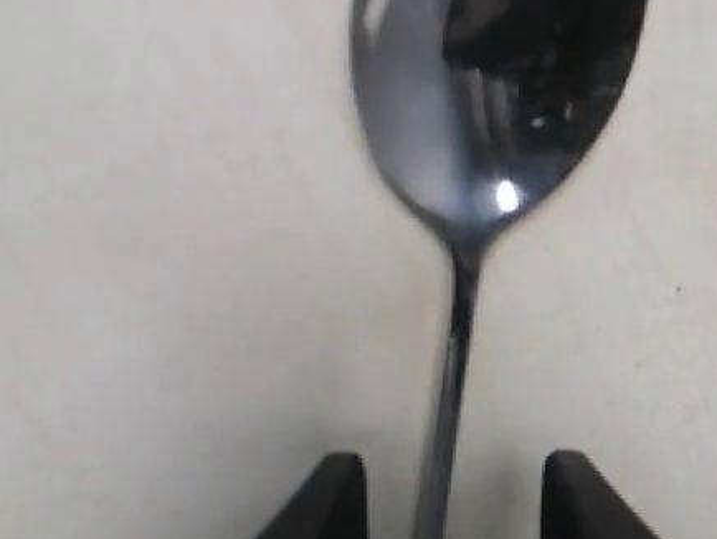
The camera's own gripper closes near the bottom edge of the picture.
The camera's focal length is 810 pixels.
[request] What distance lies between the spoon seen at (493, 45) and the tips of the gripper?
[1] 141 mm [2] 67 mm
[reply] [2]
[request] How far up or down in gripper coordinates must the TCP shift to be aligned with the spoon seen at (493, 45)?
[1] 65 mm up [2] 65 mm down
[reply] [1]
